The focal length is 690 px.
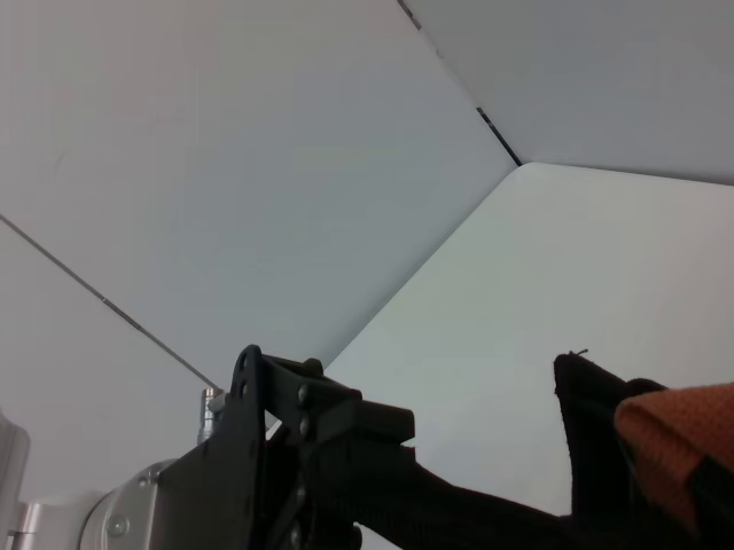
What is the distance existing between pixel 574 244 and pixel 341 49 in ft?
0.94

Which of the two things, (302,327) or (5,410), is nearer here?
(5,410)

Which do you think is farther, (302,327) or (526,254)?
(302,327)

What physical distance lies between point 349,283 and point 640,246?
0.997 feet

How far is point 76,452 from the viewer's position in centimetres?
66.3

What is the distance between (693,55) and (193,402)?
534 millimetres

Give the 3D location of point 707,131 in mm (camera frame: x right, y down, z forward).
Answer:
(234, -103, 495)

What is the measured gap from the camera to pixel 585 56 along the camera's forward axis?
52.5 cm

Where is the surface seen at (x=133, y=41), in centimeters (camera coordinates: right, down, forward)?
(-20.7, -20.2, 60.0)

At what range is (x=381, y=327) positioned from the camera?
2.353 feet

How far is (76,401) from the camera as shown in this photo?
0.65 m

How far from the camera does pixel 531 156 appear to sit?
73.3 centimetres

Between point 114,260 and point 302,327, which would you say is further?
point 302,327

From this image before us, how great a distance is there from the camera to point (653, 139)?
55.0cm

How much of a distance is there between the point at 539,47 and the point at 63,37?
390 millimetres

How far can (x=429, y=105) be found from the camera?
28.05 inches

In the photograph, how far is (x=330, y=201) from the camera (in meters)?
0.70
